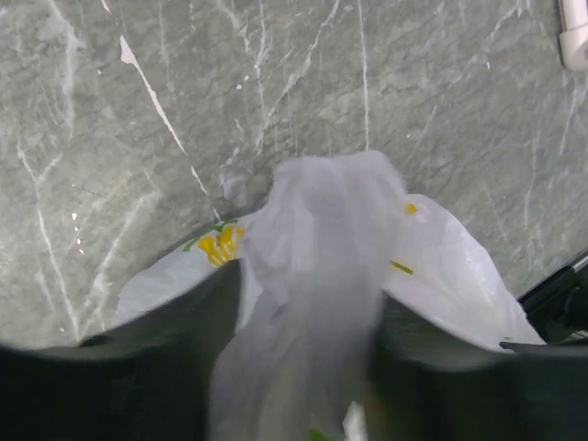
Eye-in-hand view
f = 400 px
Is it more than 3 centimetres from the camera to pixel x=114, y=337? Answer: Yes.
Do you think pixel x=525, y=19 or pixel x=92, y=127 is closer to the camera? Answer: pixel x=92, y=127
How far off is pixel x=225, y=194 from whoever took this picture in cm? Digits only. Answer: 36.0
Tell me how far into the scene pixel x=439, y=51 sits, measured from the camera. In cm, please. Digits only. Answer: 40.9
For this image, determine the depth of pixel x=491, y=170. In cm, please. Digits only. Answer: 45.0
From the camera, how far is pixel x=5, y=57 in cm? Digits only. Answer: 29.8
